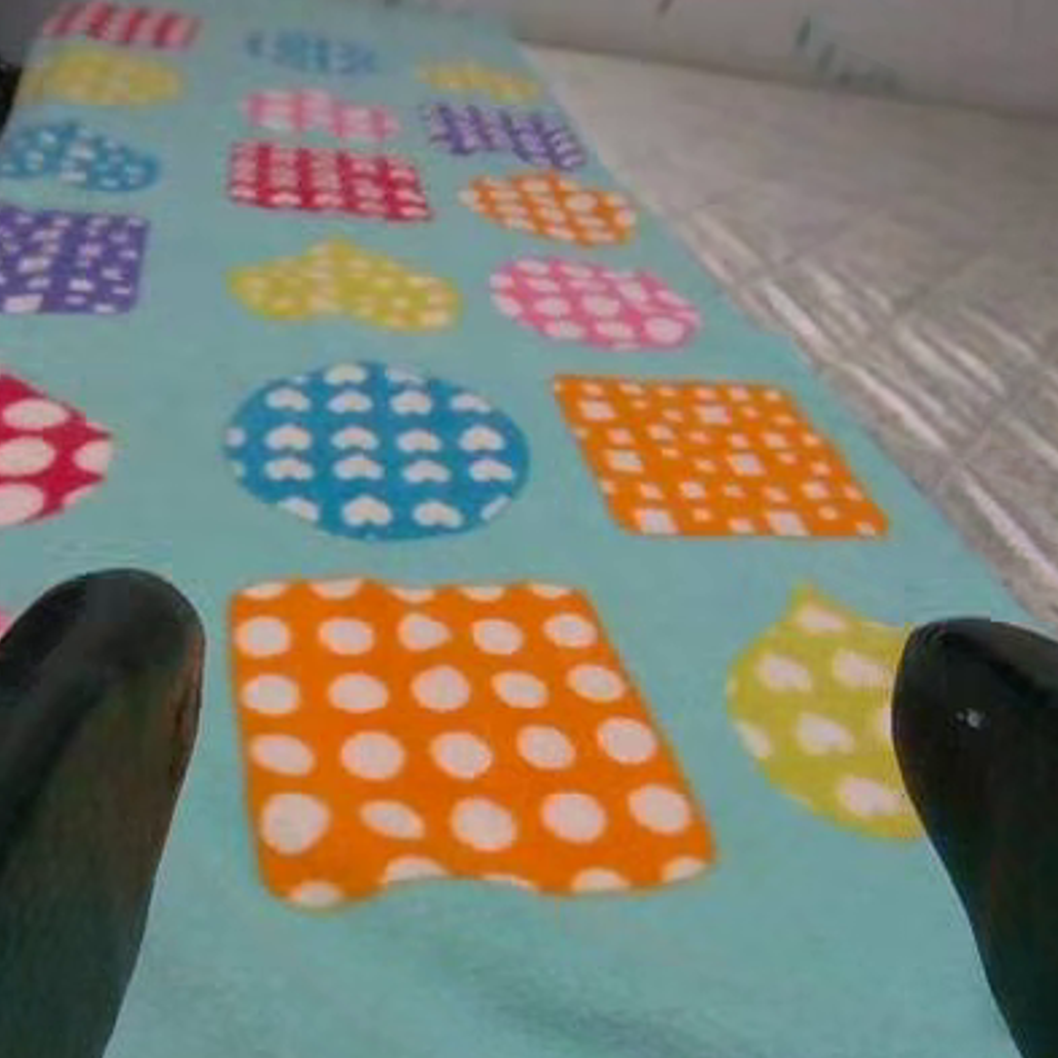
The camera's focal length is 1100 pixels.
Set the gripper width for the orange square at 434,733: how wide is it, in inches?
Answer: 5.3 in.
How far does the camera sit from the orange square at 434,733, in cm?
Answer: 35.2 cm.
